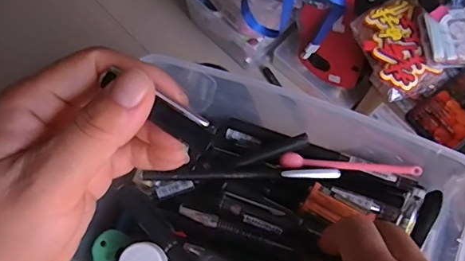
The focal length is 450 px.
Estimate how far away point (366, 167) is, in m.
0.317
